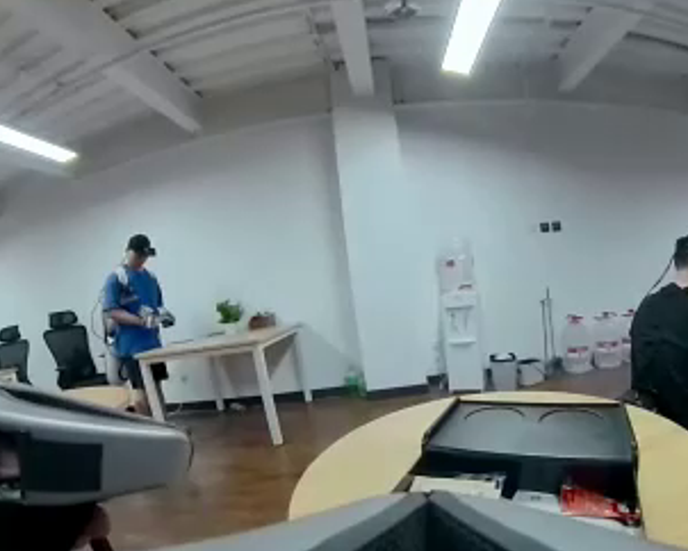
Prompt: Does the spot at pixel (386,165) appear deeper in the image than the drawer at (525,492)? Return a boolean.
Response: true

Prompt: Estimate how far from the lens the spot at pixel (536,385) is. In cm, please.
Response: I'd say 235.0 cm.

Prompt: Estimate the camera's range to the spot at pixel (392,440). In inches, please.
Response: Roughly 21.4 in from the viewpoint.

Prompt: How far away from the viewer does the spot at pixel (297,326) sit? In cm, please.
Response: Maybe 297.7 cm.

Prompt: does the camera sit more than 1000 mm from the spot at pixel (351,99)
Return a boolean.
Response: true

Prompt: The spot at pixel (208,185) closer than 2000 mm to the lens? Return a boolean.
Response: false

